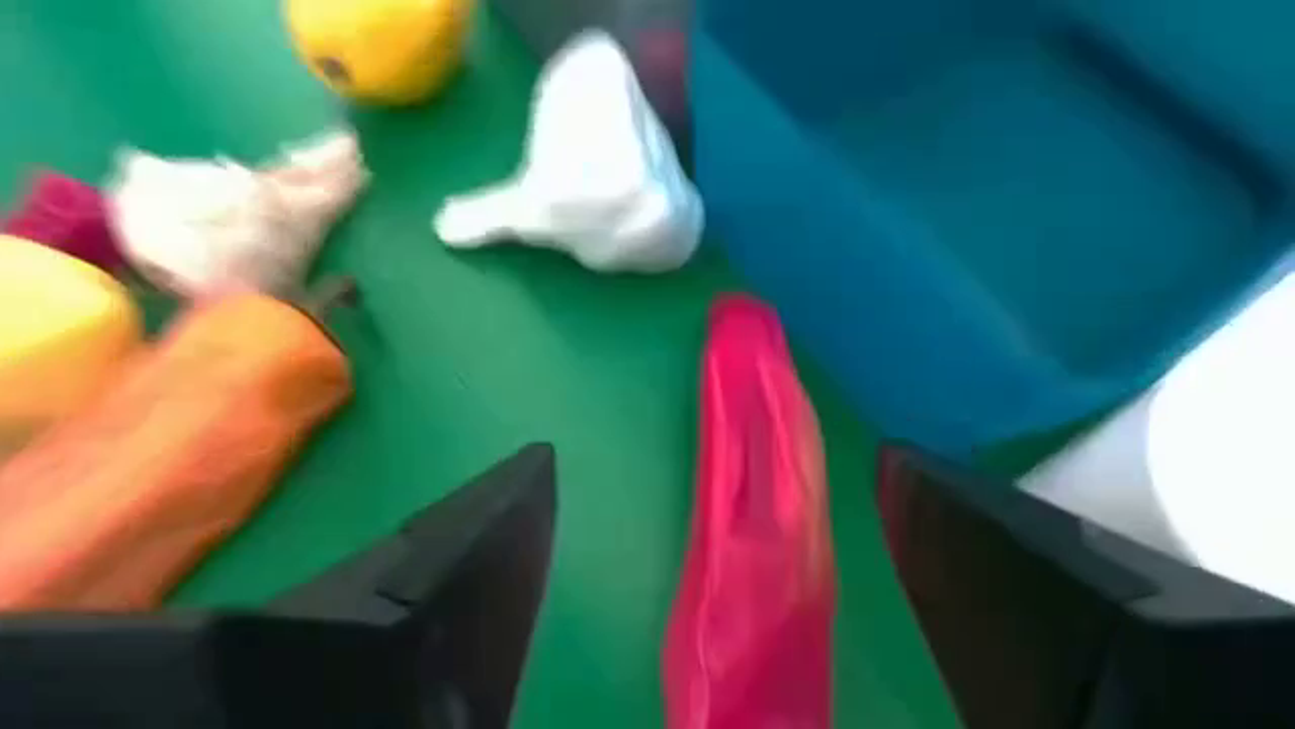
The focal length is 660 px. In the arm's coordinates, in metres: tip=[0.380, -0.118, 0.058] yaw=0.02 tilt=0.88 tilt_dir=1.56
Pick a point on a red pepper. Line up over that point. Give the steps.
Red pepper: at (747, 505)
Going straight down, the gripper lands at: (679, 564)
Gap right in the picture ≈ 0.010 m
Gap up in the picture ≈ 0.002 m
Picture right, in the arm's axes = (cos(yaw), sin(yaw)) = (cos(0.02), sin(0.02)) = (1.000, 0.020)
Picture up, in the arm's axes = (-sin(yaw), cos(yaw)) = (-0.020, 1.000)
Move = gap right * picture right + gap up * picture up = 0.010 * (1.000, 0.020) + 0.002 * (-0.020, 1.000) = (0.010, 0.002) m
Target = tip + move = (0.380, -0.118) + (0.010, 0.002) = (0.390, -0.116) m
Length of the move = sqrt(0.010^2 + 0.002^2) = 0.010 m
Lined up to begin with (within 0.02 m)? 0.010 < 0.02, so yes
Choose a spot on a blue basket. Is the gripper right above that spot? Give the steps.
Blue basket: at (972, 203)
Going straight down, the gripper lands at: (679, 564)
Gap right in the picture ≈ 0.106 m
Gap up in the picture ≈ 0.125 m
Picture right, in the arm's axes = (cos(yaw), sin(yaw)) = (cos(0.02), sin(0.02)) = (1.000, 0.020)
Picture up, in the arm's axes = (-sin(yaw), cos(yaw)) = (-0.020, 1.000)
Move = gap right * picture right + gap up * picture up = 0.106 * (1.000, 0.020) + 0.125 * (-0.020, 1.000) = (0.103, 0.127) m
Target = tip + move = (0.380, -0.118) + (0.103, 0.127) = (0.483, 0.009) m
Length of the move = sqrt(0.103^2 + 0.127^2) = 0.164 m
Lined up (within 0.02 m)? 0.164 >= 0.02, so no
